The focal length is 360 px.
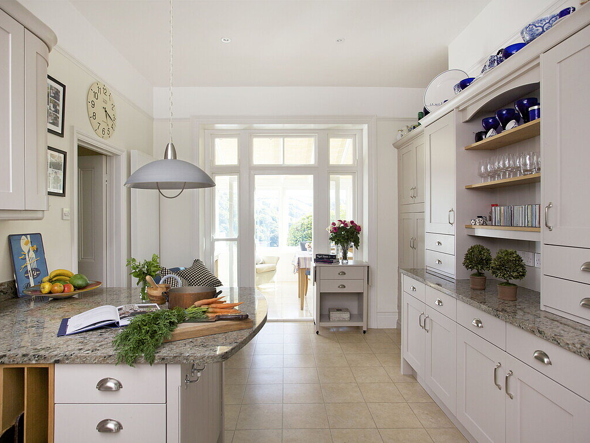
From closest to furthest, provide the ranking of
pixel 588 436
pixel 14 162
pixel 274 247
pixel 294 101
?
pixel 588 436 < pixel 14 162 < pixel 294 101 < pixel 274 247

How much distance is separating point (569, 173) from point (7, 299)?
9.61ft

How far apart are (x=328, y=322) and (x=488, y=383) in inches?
97.3

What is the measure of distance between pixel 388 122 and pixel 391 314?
2.36 meters

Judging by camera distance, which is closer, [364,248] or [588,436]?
[588,436]

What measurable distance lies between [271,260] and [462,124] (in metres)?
3.73

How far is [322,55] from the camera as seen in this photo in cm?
354

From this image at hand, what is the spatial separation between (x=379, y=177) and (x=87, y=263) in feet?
11.0

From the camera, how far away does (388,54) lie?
3.53 meters

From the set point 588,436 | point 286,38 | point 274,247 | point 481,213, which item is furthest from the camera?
point 274,247

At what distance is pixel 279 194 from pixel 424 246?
2039 mm

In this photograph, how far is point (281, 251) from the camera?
563 cm

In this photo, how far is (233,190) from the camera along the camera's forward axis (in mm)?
4655

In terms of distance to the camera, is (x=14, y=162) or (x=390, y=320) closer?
(x=14, y=162)

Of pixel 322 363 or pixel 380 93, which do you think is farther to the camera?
pixel 380 93

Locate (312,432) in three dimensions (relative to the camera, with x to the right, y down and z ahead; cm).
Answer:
(11, 133, 228)

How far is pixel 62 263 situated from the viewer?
2.62 metres

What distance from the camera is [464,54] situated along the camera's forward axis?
303 centimetres

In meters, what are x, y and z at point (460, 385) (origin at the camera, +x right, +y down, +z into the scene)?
(0.97, 0.96, 2.13)

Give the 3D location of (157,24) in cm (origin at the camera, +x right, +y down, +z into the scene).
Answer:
(-112, -160, 294)

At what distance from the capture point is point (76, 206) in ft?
9.13

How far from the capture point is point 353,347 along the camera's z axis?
377 cm

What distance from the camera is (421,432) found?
7.42ft
